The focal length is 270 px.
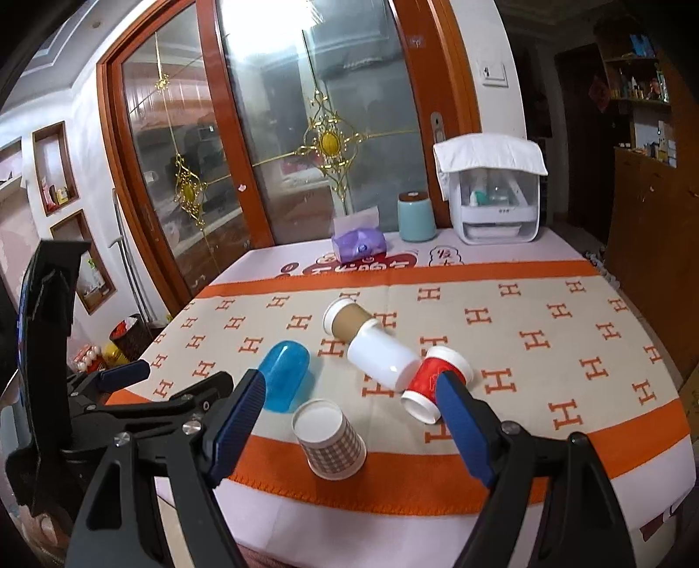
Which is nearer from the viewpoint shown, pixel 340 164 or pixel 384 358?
pixel 384 358

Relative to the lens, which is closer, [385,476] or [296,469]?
[385,476]

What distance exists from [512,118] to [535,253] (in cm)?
43.2

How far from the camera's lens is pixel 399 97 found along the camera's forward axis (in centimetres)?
63.5

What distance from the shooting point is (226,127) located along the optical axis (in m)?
0.726

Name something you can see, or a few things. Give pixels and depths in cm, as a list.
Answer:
- brown-sleeved cup (350, 321): 41.6 cm
- checked paper cup (330, 441): 22.4 cm
- blue plastic cup (284, 376): 34.9 cm
- red cup (424, 377): 29.1 cm
- white cup (385, 356): 34.2 cm

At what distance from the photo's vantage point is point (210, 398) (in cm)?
13.6

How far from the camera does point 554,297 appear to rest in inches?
16.54

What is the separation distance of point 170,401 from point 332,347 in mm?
341

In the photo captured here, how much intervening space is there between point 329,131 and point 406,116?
25.0 centimetres

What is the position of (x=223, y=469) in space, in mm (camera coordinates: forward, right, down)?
(67, -41, 55)

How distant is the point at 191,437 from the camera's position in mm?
70

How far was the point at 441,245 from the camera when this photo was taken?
70.5cm

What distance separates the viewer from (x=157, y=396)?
40.6 centimetres

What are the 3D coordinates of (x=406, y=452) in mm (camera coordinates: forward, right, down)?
(269, 65, 176)

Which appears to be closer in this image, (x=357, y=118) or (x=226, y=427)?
(x=226, y=427)

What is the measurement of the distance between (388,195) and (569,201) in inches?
115.66

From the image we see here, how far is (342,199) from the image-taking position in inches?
34.27
